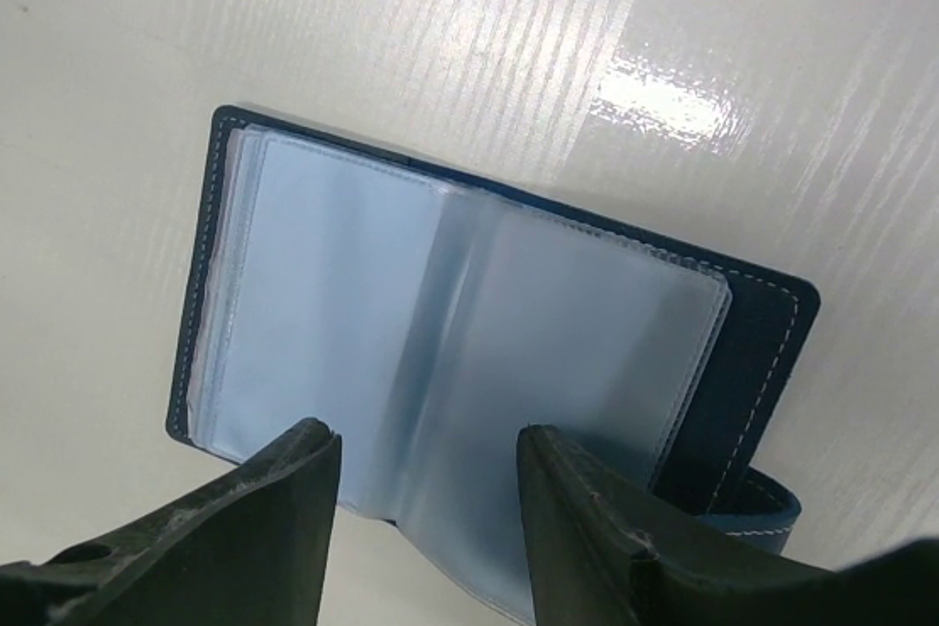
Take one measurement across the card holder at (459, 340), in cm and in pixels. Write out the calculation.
Actual size ≈ 16.8 cm
Edges: (184, 299), (787, 492)
Size in pixels = √((787 − 184)² + (492 − 299)²) = 633 px
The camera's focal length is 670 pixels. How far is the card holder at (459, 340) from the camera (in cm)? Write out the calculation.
Distance = focal length × actual size ÷ size in pixels = 670 × 16.8 ÷ 633 = 17.8 cm
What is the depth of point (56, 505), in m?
0.237
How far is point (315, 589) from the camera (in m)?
0.127
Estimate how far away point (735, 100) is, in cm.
15.8
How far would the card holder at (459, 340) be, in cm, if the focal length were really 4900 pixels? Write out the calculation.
Distance = focal length × actual size ÷ size in pixels = 4900 × 16.8 ÷ 633 = 130.0 cm
